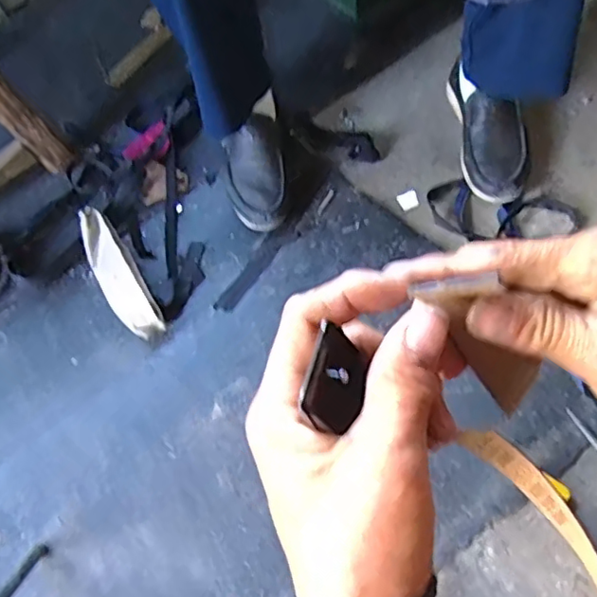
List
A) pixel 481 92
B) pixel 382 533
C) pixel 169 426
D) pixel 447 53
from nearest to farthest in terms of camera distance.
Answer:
1. pixel 382 533
2. pixel 169 426
3. pixel 481 92
4. pixel 447 53

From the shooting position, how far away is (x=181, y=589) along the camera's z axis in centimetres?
67.4

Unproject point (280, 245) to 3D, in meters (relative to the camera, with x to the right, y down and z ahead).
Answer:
(-0.025, -0.075, 0.870)

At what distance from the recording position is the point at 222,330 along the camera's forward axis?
0.81 metres

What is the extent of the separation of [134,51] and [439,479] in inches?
31.64

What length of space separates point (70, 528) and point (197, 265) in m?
0.37

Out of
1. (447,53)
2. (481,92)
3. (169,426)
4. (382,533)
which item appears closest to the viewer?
(382,533)

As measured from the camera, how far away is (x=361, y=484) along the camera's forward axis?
0.679ft

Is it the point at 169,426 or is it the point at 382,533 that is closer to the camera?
the point at 382,533

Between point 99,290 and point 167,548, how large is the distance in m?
0.35

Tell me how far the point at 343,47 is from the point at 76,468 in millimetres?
769

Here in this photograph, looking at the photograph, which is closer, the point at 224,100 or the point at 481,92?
the point at 224,100

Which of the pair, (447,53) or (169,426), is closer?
(169,426)

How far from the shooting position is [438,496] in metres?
0.69

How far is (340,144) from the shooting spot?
36.56 inches

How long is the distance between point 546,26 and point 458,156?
0.709 feet

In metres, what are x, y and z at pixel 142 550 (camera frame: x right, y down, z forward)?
(-0.177, 0.286, 0.693)

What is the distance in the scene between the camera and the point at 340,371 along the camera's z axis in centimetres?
22.8

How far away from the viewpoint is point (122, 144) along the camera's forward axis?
0.94 metres

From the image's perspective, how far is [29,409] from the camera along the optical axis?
78.0 centimetres

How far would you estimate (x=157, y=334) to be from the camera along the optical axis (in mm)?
805

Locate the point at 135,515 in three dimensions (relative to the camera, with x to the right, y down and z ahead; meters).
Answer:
(-0.190, 0.253, 0.709)

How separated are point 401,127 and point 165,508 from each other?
63.7 cm
